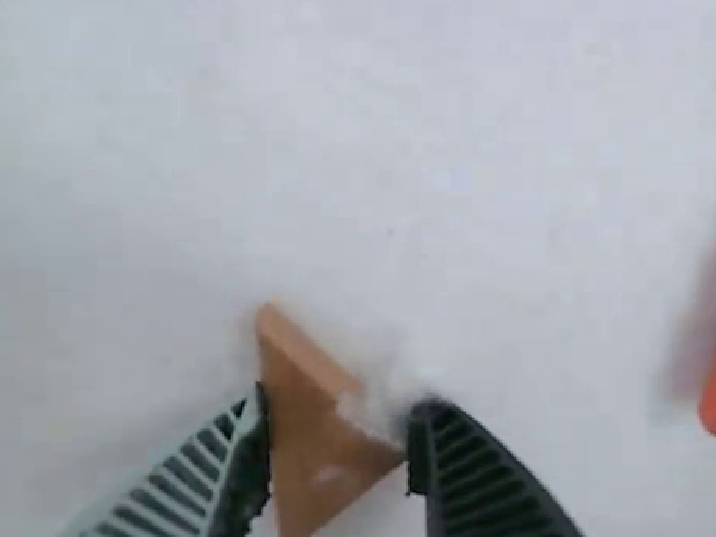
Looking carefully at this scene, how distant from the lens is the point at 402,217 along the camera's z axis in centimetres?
10.8

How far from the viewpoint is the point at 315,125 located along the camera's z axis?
0.339 ft

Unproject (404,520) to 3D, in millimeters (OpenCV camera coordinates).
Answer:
(8, 46, 127)

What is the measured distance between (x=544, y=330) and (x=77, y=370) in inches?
3.08

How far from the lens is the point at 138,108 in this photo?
0.10m

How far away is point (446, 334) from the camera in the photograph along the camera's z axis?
4.50 inches

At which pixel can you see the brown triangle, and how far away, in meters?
[315, 450], 0.116 meters

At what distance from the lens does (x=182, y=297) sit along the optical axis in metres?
0.11

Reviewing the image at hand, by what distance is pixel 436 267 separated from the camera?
0.362 ft

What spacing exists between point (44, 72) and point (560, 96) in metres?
0.07

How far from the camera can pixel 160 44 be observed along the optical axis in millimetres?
100

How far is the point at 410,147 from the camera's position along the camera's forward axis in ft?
0.34

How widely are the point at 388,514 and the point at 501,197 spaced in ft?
0.20

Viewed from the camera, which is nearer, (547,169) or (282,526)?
(547,169)

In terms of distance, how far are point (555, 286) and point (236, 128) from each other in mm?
54

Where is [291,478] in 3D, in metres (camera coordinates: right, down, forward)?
(-0.011, 0.036, 0.118)
